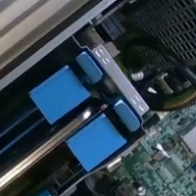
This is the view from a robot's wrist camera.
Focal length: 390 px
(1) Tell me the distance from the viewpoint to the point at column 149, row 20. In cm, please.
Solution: about 26.8 cm
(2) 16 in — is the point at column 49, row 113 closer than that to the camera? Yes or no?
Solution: yes
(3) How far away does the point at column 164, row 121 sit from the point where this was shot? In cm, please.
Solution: about 35.7 cm
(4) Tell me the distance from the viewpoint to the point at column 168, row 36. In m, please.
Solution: about 0.263 m
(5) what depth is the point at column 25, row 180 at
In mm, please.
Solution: about 206 mm
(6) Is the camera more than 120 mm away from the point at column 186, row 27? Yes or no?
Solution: yes
